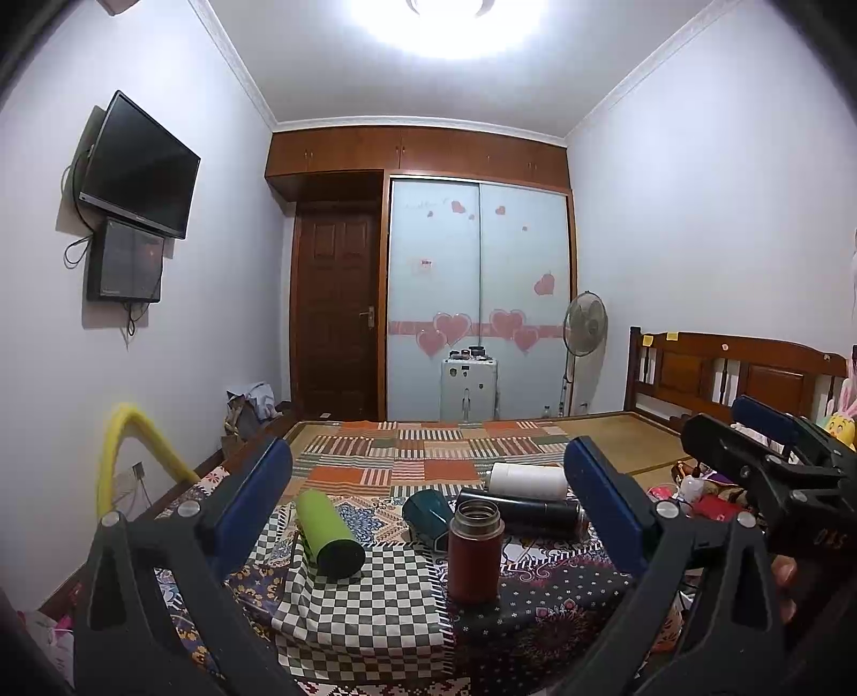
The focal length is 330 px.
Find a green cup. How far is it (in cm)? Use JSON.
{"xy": [328, 533], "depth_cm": 35.7}
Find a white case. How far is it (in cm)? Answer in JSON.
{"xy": [469, 388], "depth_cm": 212.7}
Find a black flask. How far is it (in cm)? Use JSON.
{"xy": [523, 513], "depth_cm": 43.2}
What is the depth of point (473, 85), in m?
1.796
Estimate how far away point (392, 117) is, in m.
2.268
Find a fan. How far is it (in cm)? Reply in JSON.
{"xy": [584, 332], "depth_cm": 201.2}
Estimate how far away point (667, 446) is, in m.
1.168
